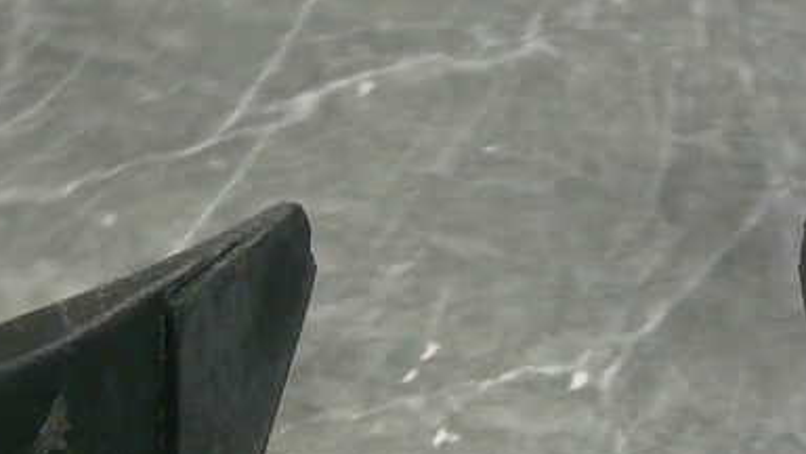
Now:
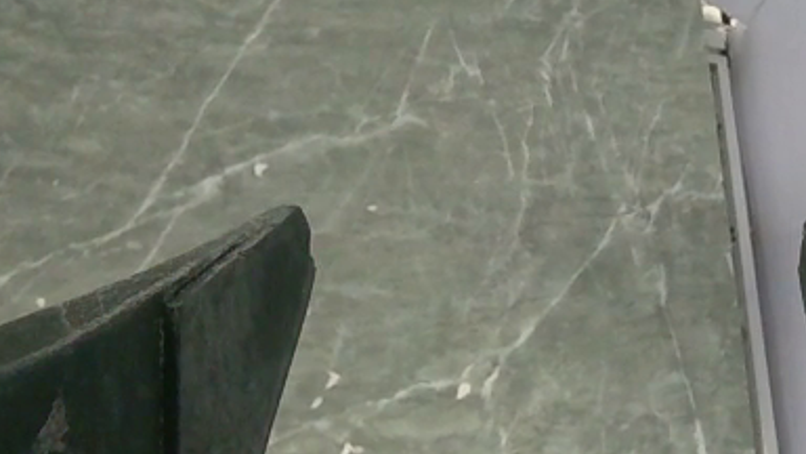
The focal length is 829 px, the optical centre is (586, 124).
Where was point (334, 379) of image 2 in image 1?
[432, 350]
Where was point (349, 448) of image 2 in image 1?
[443, 435]
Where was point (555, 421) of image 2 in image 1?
[680, 429]
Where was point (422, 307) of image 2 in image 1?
[539, 275]
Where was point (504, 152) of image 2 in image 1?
[646, 98]
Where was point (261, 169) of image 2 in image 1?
[367, 88]
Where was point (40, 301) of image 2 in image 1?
[108, 219]
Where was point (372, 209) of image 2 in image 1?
[490, 150]
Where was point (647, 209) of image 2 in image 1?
[805, 184]
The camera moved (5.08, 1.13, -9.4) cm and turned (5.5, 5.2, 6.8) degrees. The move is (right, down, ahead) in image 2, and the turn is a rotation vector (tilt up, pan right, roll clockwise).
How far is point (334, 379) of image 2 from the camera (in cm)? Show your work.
In image 1: (432, 350)
Lens distortion: small
With the camera's turn undone = (432, 350) rotated by (-5.5, -5.2, -6.8) degrees = (381, 466)
Shift in y = 466 - 379 = 87 px
Pixels from centre = 466 - 124 = 342 px
Depth = (focal length × move down - pixels from centre × move ahead) / shift = (829 × 1.13 - 342 × (-9.4)) / 87 = (936.77 - (-3214.8)) / 87 = 4151.57 / 87 = 47.7 cm
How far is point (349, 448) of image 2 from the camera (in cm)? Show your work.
In image 1: (443, 435)
Lens distortion: small
With the camera's turn undone = (443, 435) rotated by (-5.5, -5.2, -6.8) degrees = (402, 557)
Shift in y = 557 - 448 = 109 px
Pixels from centre = 557 - 124 = 433 px
Depth = (focal length × move down - pixels from centre × move ahead) / shift = (829 × 1.13 - 433 × (-9.4)) / 109 = (936.77 - (-4070.2)) / 109 = 5006.97 / 109 = 45.9 cm
